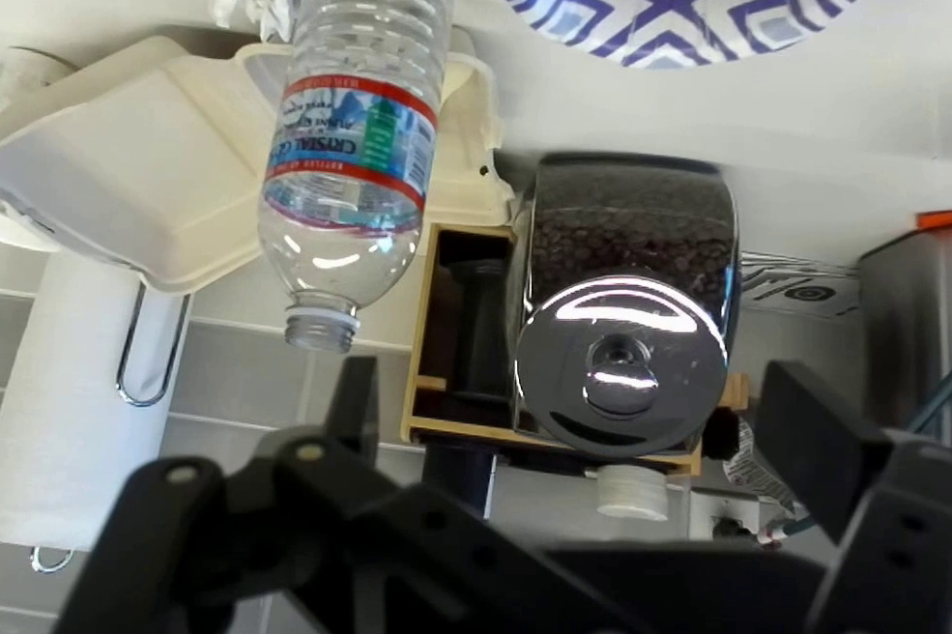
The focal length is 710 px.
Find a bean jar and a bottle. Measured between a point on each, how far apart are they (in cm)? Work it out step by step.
Bean jar: at (631, 216), depth ≈ 44.0 cm
Bottle: at (360, 150), depth ≈ 25.4 cm
Offset in the image plane ≈ 15.0 cm
Depth offset = 44.0 − 25.4 = 18.6 cm
Distance = √(offset in the image plane² + depth offset²) = √(15.0² + 18.6²) = 23.9 cm
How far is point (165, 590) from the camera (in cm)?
8.5
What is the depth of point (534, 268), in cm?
45.2
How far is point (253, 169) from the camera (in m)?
0.545
